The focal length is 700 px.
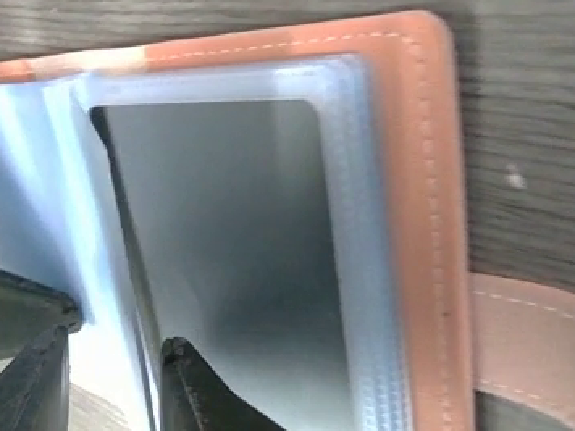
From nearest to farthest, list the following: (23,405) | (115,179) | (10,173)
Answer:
(23,405), (115,179), (10,173)

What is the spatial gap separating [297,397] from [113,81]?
0.239ft

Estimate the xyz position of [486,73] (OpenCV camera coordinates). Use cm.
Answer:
(2.6, -1.9, 10.5)

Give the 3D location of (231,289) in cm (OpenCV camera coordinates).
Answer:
(-1.1, 1.5, 14.0)

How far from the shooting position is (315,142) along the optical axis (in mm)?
117

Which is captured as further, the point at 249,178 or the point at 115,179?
the point at 115,179

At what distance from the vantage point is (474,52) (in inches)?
4.13

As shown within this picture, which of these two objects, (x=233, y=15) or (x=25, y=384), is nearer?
(x=25, y=384)

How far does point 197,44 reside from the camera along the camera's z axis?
5.16 inches

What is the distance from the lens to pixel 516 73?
10.3cm

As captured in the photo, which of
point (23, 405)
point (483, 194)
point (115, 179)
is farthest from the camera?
point (115, 179)

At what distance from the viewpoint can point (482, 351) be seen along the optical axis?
0.120m

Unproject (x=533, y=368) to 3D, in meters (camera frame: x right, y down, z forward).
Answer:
(0.037, 0.024, 0.117)

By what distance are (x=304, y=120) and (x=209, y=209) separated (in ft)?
0.094

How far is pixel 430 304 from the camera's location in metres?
0.119

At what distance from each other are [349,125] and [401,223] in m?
0.017

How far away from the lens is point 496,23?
0.102 metres

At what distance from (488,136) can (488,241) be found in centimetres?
1.6

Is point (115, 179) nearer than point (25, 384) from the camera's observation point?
No

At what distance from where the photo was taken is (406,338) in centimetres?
12.4

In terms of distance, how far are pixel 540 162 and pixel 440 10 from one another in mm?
25

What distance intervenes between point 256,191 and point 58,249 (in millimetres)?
74

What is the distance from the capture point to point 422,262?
0.117 meters
